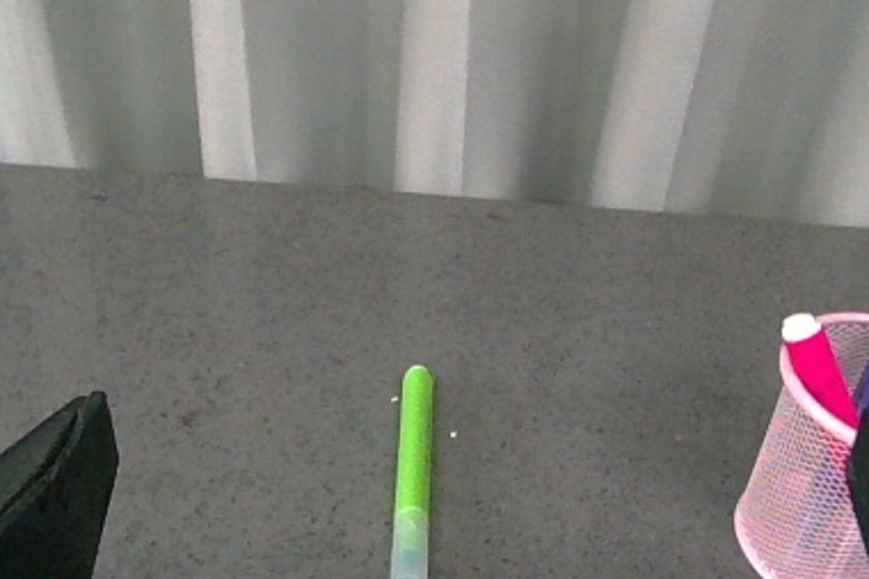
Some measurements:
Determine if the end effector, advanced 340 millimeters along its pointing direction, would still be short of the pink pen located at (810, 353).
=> no
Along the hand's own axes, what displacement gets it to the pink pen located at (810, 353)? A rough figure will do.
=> Move 16 centimeters to the right, 16 centimeters down and 22 centimeters forward.
